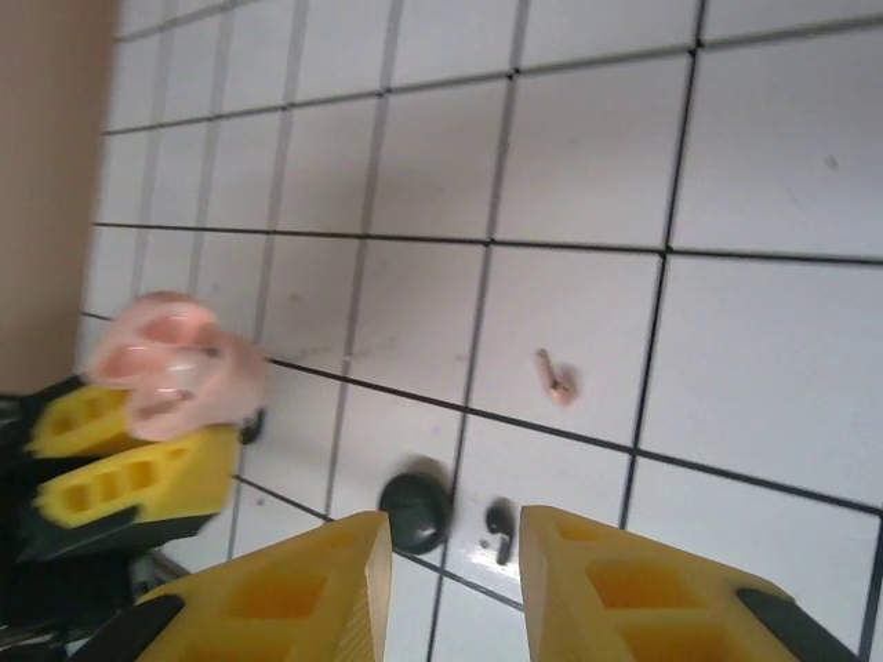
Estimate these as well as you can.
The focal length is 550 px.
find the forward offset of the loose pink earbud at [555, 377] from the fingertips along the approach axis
18.6 cm
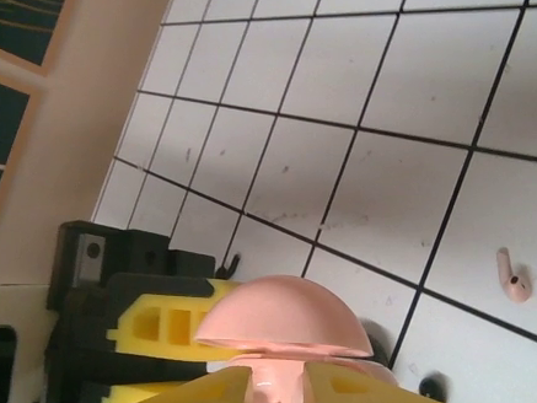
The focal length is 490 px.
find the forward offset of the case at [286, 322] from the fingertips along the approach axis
1.9 cm
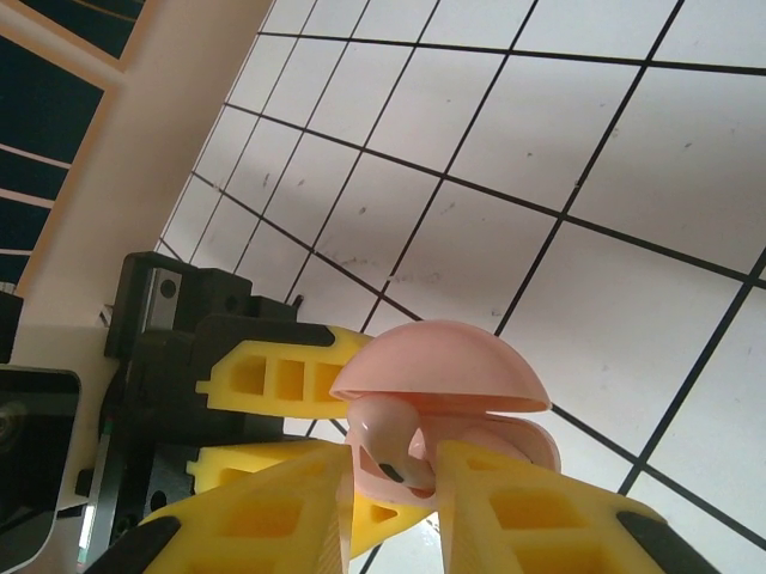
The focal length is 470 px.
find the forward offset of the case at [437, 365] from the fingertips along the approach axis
1.2 cm
